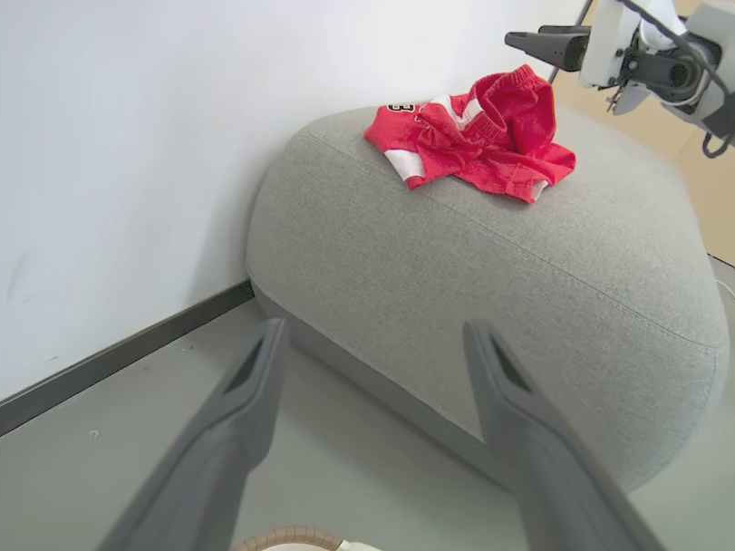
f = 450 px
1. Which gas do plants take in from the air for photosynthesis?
Plants take in carbon dioxide for photosynthesis.
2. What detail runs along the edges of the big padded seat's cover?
A line of stitched seams runs along its edges.
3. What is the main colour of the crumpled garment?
The garment is mainly red.
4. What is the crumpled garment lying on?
A padded fabric seat
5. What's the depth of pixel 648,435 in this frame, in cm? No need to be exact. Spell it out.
Forty-two centimetres.
